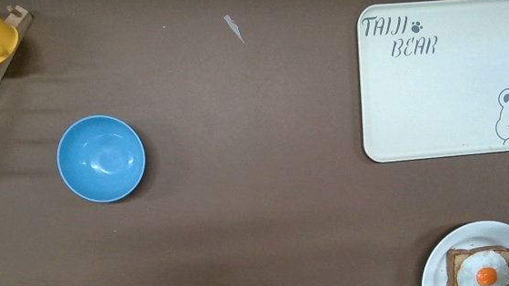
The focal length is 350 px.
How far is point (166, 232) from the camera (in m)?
0.608
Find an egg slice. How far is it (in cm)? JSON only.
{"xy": [484, 276], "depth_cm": 60.3}
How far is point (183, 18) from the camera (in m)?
0.576
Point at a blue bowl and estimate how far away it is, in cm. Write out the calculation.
Pixel: (100, 152)
Endpoints: (57, 158), (144, 158)
Apparent span = 144 − 57 = 87 px
Physical span ≈ 13.2 cm
Depth = focal length × physical span ÷ apparent span = 350 × 13.2 ÷ 87 = 53.1 cm
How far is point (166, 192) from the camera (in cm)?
60.2
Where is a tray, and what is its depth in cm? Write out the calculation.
Pixel: (444, 61)
Endpoints: (439, 1), (450, 155)
Apparent span = √((450 − 439)² + (155 − 1)²) = 154 px
Physical span ≈ 26.3 cm
Depth = focal length × physical span ÷ apparent span = 350 × 26.3 ÷ 154 = 59.8 cm
